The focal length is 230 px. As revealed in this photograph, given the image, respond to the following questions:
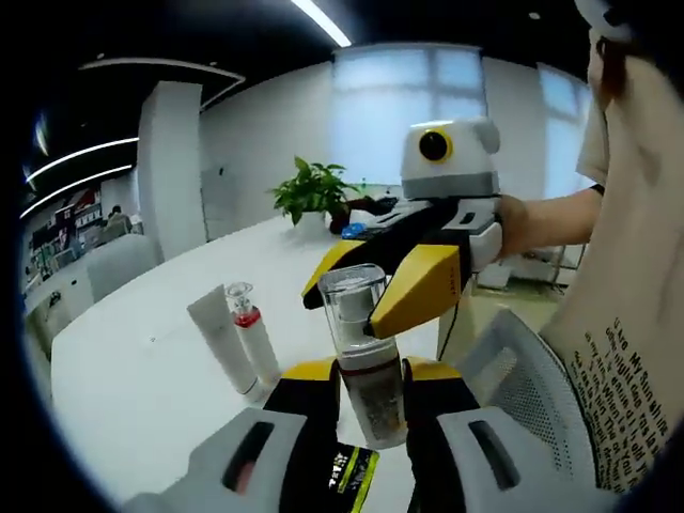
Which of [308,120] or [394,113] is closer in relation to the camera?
[394,113]

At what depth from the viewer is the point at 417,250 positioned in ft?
0.314

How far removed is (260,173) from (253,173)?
0.109m

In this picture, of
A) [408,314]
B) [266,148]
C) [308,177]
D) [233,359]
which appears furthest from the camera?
[266,148]

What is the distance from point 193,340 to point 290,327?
0.756 ft

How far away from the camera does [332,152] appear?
2.178m

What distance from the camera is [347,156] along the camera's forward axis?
2159mm

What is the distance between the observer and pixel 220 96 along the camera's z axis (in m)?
2.176

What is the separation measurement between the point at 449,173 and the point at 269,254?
81.9cm

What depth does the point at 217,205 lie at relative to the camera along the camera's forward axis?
2798mm

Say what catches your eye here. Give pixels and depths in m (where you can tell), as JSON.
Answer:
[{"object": "potted plant", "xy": [313, 193], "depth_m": 0.921}, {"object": "red band", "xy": [248, 317]}, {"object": "white desk", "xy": [139, 363]}, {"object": "white tube", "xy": [221, 339], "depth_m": 0.217}]

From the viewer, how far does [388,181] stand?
7.104 feet

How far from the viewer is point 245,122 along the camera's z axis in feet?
7.422

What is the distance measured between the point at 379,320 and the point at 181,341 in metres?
0.520

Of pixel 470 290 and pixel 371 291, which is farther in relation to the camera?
pixel 470 290

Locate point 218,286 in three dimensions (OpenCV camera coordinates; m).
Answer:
(-0.168, 0.028, 0.222)

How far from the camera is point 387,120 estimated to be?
192.4 cm

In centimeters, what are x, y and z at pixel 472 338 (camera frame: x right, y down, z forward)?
(79.0, 54.8, 143.5)
